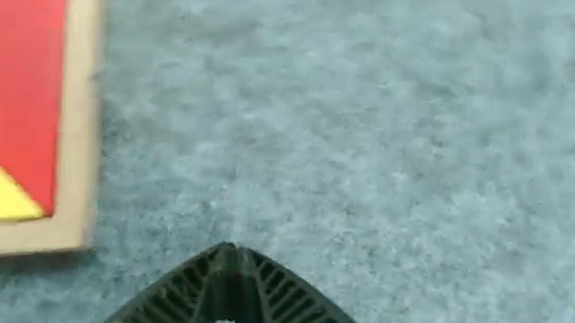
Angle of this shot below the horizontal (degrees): 76°
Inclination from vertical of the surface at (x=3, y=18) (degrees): 89°
